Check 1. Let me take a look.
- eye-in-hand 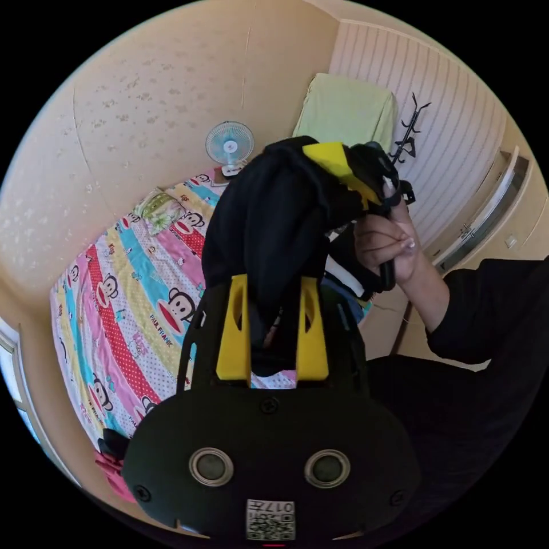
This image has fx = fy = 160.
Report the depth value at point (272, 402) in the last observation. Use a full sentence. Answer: The camera sees point (272, 402) in the last observation at a depth of 0.048 m.
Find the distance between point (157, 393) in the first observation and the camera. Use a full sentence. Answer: Relative to the camera, point (157, 393) in the first observation sits at a depth of 0.340 m.
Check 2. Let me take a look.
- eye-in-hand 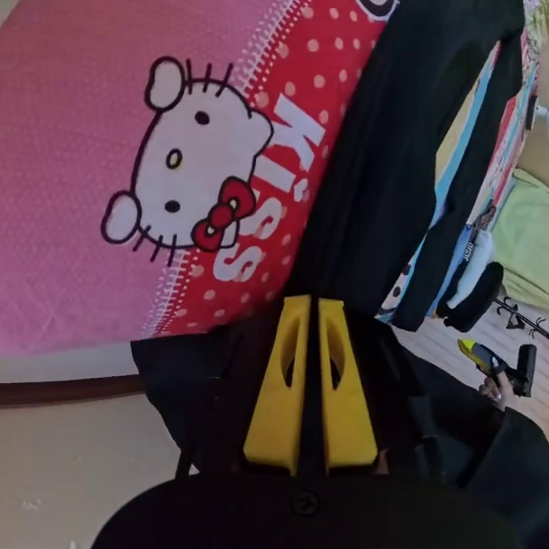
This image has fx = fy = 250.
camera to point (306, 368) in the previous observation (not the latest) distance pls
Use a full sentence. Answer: The depth of point (306, 368) in the previous observation (not the latest) is 0.065 m.
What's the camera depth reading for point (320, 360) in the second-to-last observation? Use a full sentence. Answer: Measured from the camera, point (320, 360) in the second-to-last observation is 0.067 m away.
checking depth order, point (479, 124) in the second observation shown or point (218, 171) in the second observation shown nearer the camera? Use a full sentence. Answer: Point (479, 124) in the second observation shown and point (218, 171) in the second observation shown differ in depth, and the closer of them is point (218, 171) in the second observation shown.
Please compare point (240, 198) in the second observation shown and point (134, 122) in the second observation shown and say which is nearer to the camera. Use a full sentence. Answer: Of point (240, 198) in the second observation shown and point (134, 122) in the second observation shown, the camera is closer to point (134, 122) in the second observation shown.
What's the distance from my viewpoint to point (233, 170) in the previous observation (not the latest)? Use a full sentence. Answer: The z-distance from the camera to point (233, 170) in the previous observation (not the latest) is 1.041 m.
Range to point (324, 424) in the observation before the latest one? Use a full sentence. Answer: By my estimate, point (324, 424) in the observation before the latest one is 0.040 m from the camera.
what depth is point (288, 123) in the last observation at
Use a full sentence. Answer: In camera coordinates, point (288, 123) in the last observation has a depth of 0.139 m.
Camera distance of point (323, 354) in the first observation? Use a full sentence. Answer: The scene depth at point (323, 354) in the first observation is 0.069 m.
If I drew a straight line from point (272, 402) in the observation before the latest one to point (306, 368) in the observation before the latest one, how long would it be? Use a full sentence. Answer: The distance separating point (272, 402) in the observation before the latest one and point (306, 368) in the observation before the latest one is roughly 0.022 m.
